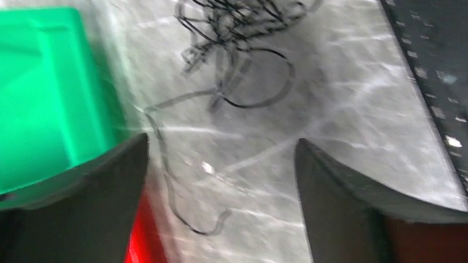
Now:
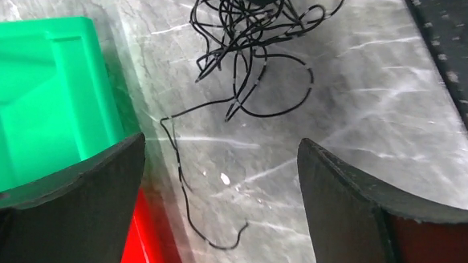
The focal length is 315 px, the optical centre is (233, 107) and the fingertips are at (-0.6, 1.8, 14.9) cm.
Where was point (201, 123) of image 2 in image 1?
[185, 113]
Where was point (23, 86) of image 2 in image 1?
[7, 75]
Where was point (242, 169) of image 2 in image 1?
[224, 158]
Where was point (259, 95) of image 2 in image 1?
[242, 87]
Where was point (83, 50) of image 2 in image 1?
[70, 40]
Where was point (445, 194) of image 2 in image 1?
[412, 181]
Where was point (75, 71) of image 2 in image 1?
[62, 61]
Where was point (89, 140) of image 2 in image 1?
[75, 130]
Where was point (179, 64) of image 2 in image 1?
[164, 56]
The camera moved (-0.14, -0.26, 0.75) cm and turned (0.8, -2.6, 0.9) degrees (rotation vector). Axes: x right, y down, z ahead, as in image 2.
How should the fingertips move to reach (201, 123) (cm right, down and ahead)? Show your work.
Same point in image 1: (185, 113)
Lens distortion: small
Without the rotation = (185, 113) rotated by (-0.8, 2.6, -0.9) degrees = (200, 118)
Disparity in y = 118 - 123 = -5 px, too small to triangulate
Depth: about 21.1 cm
Right of the camera = (x - centre x) * depth / focal length = (201 - 233) * 21.1 / 315 = -2.1 cm
Down from the camera = (y - centre y) * depth / focal length = (123 - 107) * 21.1 / 315 = 1.1 cm
Offset = (right, down, depth) - fingertips = (-2.1, 1.1, 21.1) - (-0.6, 1.8, 14.9) = (-1.5, -0.7, 6.2) cm
Between the fingers? no
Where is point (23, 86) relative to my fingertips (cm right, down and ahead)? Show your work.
Same point in image 1: (7, 75)
Lens distortion: small
Without the rotation = (7, 75) rotated by (-0.8, 2.6, -0.9) degrees = (28, 84)
Disparity in x = 28 - 23 = 5 px, too small to triangulate
Depth: about 26.5 cm
Right of the camera: about -17.9 cm
Down from the camera: about -1.8 cm
Offset = (right, down, depth) - fingertips = (-17.9, -1.8, 26.5) - (-0.6, 1.8, 14.9) = (-17.3, -3.6, 11.6) cm
Between the fingers? no
